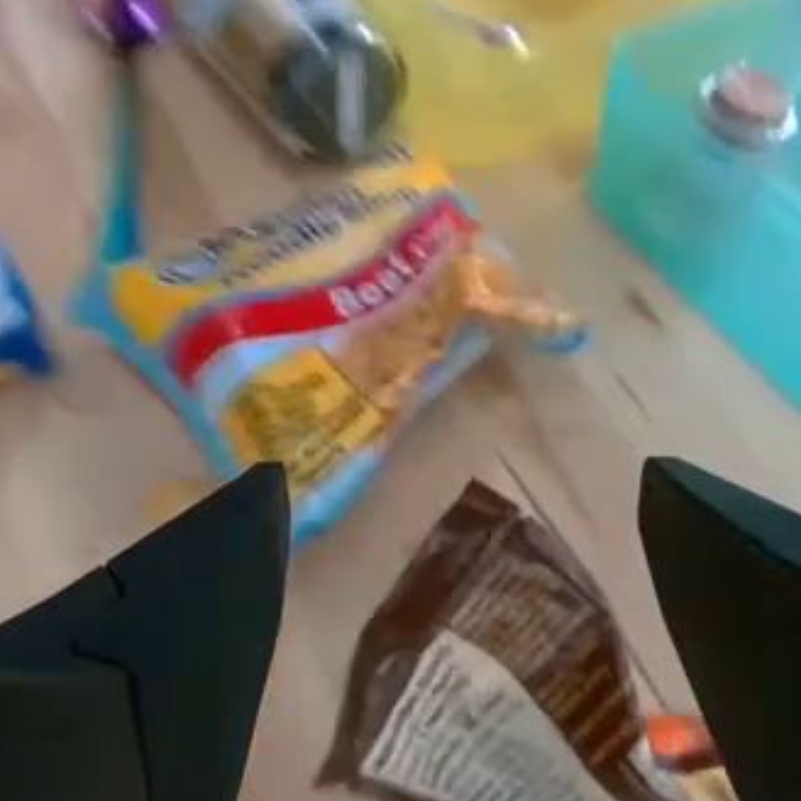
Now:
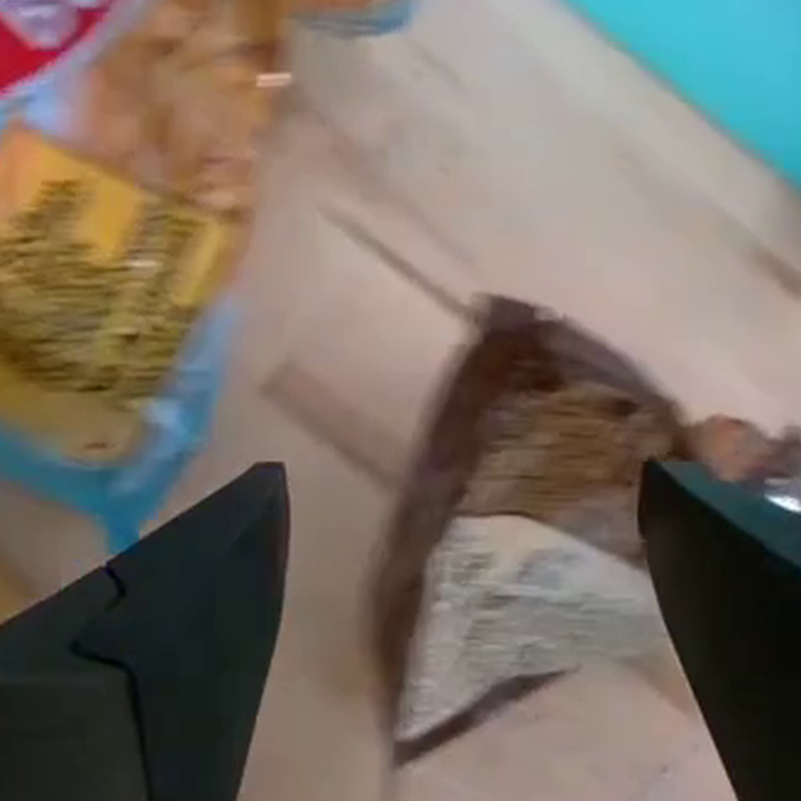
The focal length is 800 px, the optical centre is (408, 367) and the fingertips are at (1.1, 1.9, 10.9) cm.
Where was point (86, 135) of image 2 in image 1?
[340, 357]
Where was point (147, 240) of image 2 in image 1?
[340, 410]
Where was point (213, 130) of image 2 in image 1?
[394, 370]
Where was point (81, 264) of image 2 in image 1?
[305, 411]
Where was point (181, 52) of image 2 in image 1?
[398, 331]
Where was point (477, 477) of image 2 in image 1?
[462, 610]
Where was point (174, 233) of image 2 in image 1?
[353, 410]
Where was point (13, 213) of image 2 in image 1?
[290, 380]
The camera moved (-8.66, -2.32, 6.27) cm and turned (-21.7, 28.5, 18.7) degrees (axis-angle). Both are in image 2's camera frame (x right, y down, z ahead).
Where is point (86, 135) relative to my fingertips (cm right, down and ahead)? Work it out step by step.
Same point in image 1: (340, 357)
Lens distortion: small
Without the rotation = (340, 357) rotated by (21.7, -28.5, -18.7) degrees = (-202, 110)
Disparity in x = -202 - 86 = -288 px
Pixels from centre = -202 - 408 = -610 px
Depth = (focal length · move right - pixels from centre · move ahead) / disparity = (800 · (-8.66) - (-610) · 6.27) / (-288) = (-6928 - (-3824.7)) / (-288) = -3103.3 / (-288) = 10.8 cm
Right of the camera = (x - centre x) · depth / focal length = (86 - 408) · 10.8 / 800 = -4.3 cm
Down from the camera = (y - centre y) · depth / focal length = (135 - 367) · 10.8 / 800 = -3.1 cm
From the fingertips = (right, down, depth) - fingertips = (-4.3, -3.1, 10.8) - (1.1, 1.9, 10.9) = (-5.4, -5.0, -0.1) cm
Between the fingers? no
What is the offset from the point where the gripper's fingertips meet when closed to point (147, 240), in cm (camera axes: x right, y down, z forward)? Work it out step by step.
Same point in image 1: (340, 410)
Lens distortion: small
Without the rotation = (340, 410) rotated by (21.7, -28.5, -18.7) degrees = (-167, 178)
Disparity in x = -167 - 147 = -314 px
Pixels from centre = -167 - 408 = -575 px
Depth = (focal length · move right - pixels from centre · move ahead) / disparity = (800 · (-8.66) - (-575) · 6.27) / (-314) = (-6928 - (-3605.25)) / (-314) = -3322.75 / (-314) = 10.6 cm
Right of the camera = (x - centre x) · depth / focal length = (147 - 408) · 10.6 / 800 = -3.5 cm
Down from the camera = (y - centre y) · depth / focal length = (240 - 367) · 10.6 / 800 = -1.7 cm
From the fingertips = (right, down, depth) - fingertips = (-3.5, -1.7, 10.6) - (1.1, 1.9, 10.9) = (-4.6, -3.6, -0.3) cm
Between the fingers? no
